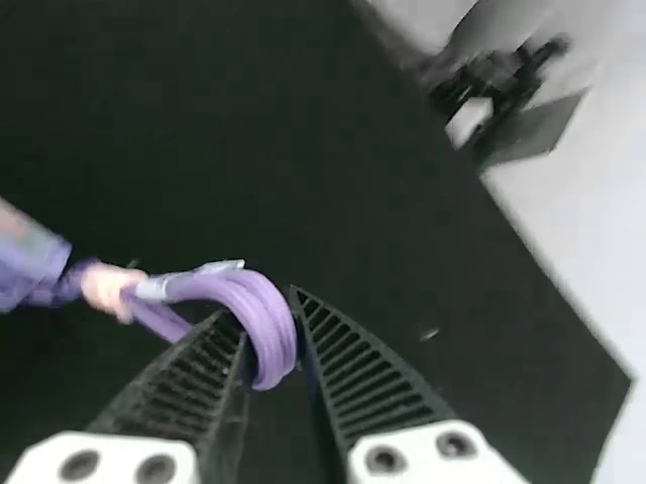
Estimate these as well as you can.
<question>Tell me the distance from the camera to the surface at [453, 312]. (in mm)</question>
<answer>428 millimetres</answer>
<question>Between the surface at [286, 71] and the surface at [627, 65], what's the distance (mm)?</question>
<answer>966 millimetres</answer>
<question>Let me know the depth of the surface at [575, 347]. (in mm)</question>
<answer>508 millimetres</answer>
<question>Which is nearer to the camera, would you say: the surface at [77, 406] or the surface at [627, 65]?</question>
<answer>the surface at [77, 406]</answer>
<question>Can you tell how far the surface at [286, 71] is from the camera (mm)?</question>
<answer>373 millimetres</answer>
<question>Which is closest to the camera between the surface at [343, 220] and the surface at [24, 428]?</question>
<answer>the surface at [24, 428]</answer>
